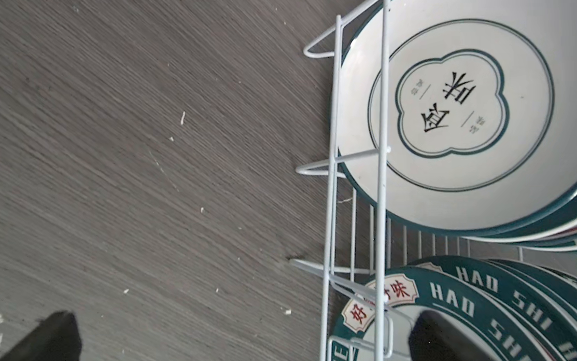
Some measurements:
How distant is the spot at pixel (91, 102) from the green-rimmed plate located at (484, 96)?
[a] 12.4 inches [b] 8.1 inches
[a] 12.4 inches
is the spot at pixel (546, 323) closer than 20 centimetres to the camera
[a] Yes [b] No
[b] No
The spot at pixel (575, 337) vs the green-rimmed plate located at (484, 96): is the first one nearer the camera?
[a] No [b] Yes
[b] Yes
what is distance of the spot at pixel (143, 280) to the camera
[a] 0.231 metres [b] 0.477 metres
[a] 0.231 metres
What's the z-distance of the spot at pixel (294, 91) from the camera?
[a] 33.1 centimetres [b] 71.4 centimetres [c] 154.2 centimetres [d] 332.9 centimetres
[a] 33.1 centimetres
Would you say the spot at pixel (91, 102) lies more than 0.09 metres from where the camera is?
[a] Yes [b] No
[a] Yes
